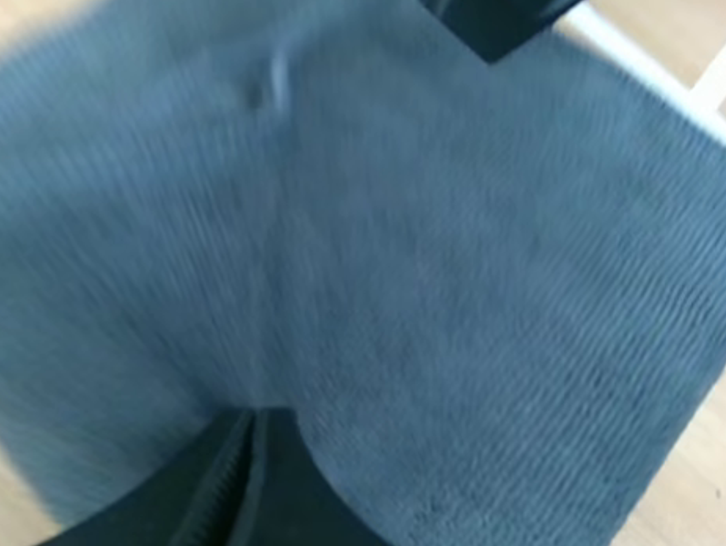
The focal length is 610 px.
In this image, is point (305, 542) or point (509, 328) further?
point (509, 328)

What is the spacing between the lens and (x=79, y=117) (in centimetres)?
15.1

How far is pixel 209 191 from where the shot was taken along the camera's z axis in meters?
0.155

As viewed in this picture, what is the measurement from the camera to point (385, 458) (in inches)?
5.81

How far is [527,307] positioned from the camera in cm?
16.8

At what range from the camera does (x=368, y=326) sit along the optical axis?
0.522ft

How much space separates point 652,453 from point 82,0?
19.2cm

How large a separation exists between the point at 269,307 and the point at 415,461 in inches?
2.05

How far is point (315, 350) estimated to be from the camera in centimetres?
15.2

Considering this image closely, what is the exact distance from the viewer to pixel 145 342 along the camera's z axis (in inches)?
5.49

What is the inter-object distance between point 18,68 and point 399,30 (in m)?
0.110

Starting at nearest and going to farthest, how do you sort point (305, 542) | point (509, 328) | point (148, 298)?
1. point (305, 542)
2. point (148, 298)
3. point (509, 328)

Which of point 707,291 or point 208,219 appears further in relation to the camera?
point 707,291

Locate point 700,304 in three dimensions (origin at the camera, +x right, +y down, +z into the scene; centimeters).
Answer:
(9.3, 0.9, 17.3)

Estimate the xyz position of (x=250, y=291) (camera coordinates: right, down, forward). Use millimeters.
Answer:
(-28, 5, 151)

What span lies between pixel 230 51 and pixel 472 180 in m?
0.078

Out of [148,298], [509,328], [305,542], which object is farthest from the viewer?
[509,328]

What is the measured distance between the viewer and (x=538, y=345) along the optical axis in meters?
0.165

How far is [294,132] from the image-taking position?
0.171 meters

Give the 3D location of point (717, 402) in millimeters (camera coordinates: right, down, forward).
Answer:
(104, 38, 184)

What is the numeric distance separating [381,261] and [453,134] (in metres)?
0.047
